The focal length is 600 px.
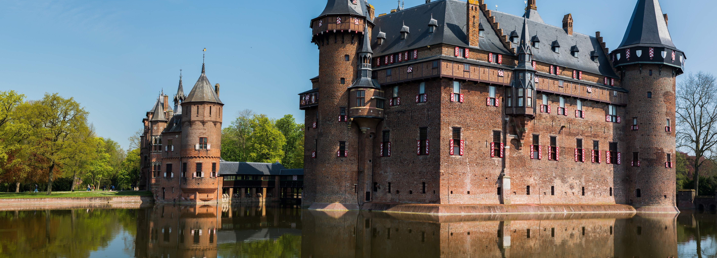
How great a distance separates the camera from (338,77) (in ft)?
128

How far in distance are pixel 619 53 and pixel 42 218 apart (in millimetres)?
37762

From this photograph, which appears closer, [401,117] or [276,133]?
[401,117]

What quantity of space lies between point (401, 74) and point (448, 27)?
14.1 ft

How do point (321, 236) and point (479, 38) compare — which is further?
point (479, 38)

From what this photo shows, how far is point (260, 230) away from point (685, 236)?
1818 centimetres

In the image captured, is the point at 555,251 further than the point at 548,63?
No

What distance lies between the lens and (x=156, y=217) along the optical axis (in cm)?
3453

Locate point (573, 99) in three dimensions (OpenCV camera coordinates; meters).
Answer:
(14.87, -2.06, 40.10)

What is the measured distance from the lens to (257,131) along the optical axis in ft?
226

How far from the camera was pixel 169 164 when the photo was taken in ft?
172

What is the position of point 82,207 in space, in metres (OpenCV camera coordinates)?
(-19.25, 5.66, 46.16)

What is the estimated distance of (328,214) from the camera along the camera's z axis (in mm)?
35335

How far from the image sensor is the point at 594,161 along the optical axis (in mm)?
40679

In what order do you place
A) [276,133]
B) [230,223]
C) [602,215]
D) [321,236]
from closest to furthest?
[321,236] < [230,223] < [602,215] < [276,133]

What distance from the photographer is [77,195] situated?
173 ft

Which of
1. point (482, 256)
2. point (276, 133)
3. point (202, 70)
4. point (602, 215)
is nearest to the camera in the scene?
point (482, 256)

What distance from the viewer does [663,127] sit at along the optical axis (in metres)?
40.6

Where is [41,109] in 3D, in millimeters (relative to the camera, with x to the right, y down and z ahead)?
(-25506, -1483, 54023)

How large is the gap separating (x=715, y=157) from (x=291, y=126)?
47257mm

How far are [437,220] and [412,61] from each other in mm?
10668

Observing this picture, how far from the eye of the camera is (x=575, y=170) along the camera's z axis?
39.7 meters

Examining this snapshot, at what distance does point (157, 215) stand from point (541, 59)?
83.4ft
